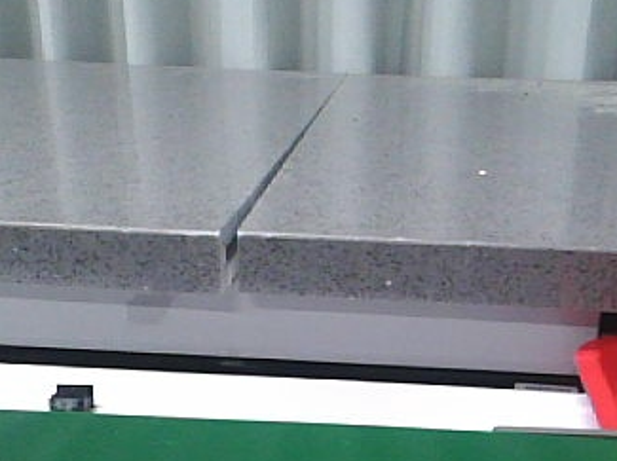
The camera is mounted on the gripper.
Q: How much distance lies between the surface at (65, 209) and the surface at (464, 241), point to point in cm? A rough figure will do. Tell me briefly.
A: ~24 cm
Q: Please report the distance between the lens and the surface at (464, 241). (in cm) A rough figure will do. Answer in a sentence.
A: The surface at (464, 241) sits about 53 cm away.
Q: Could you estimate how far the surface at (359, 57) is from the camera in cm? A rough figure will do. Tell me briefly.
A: Maybe 113 cm.
